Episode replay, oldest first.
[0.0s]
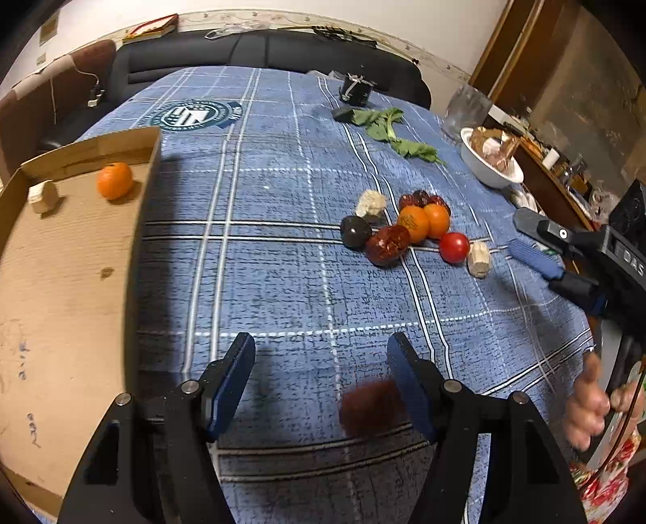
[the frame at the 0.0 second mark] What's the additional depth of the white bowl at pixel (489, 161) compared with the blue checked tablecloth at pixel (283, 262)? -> Approx. 18.2 cm.
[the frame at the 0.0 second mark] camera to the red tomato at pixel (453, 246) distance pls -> Approx. 20.3 cm.
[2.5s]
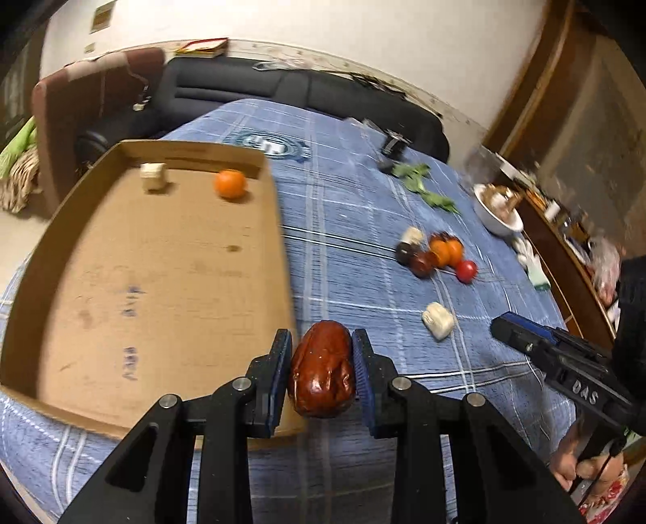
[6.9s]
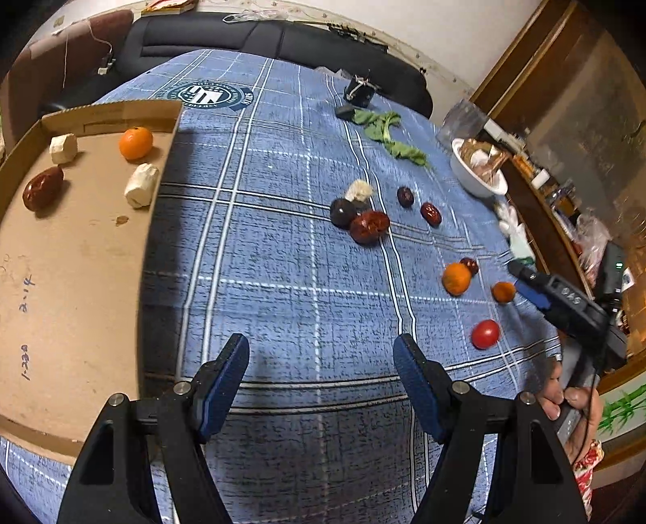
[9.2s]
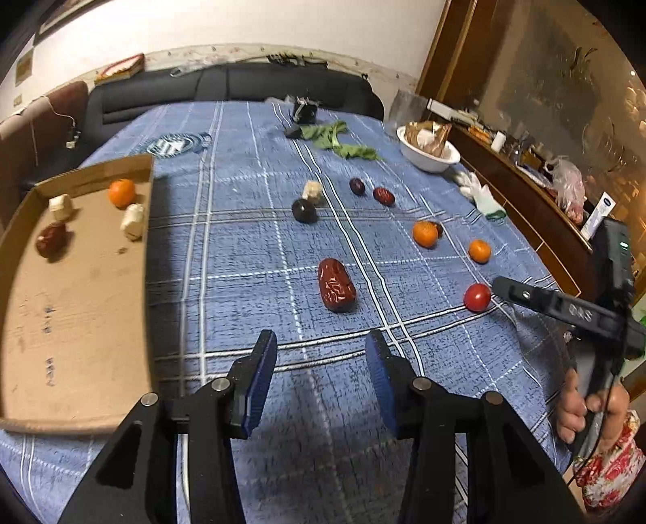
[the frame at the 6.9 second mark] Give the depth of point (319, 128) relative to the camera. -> Approx. 32.1 cm.
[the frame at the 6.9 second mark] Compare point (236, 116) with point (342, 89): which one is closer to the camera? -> Point (236, 116).
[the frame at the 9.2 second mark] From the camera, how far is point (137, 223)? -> Approx. 17.6 cm.
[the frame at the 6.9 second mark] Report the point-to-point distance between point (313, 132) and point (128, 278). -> Approx. 28.2 cm.
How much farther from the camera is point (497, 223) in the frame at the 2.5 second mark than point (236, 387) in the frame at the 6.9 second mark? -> 34.4 cm.
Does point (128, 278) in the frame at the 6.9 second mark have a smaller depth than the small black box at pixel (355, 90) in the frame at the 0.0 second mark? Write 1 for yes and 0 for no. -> 1
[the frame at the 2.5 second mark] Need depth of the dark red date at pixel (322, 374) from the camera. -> Approx. 9.4 cm.
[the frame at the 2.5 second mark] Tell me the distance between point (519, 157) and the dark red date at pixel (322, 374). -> Approx. 148.5 cm.
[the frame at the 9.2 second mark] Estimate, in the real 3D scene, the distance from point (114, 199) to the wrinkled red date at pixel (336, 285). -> Approx. 25.5 cm.
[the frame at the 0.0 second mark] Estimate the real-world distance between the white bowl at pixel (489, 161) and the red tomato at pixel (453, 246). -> Approx. 29.3 cm.
